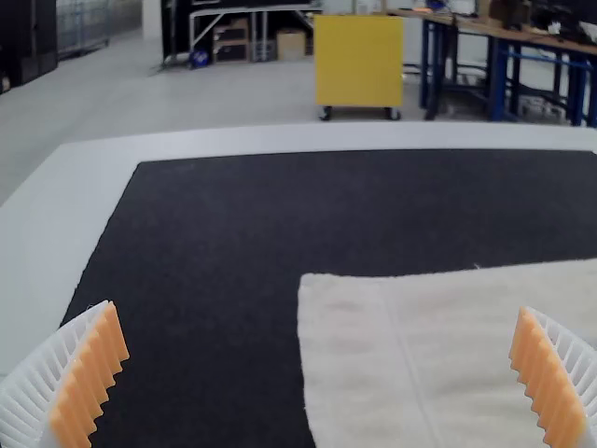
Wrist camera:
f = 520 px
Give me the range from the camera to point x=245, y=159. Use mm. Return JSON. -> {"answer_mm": 856}
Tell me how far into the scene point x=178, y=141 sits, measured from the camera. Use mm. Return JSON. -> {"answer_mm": 962}
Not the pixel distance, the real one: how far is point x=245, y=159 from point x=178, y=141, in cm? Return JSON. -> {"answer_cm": 19.3}
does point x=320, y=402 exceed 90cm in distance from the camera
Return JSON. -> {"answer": false}
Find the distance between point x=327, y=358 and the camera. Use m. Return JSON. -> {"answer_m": 0.414}
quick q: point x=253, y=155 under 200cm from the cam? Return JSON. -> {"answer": true}
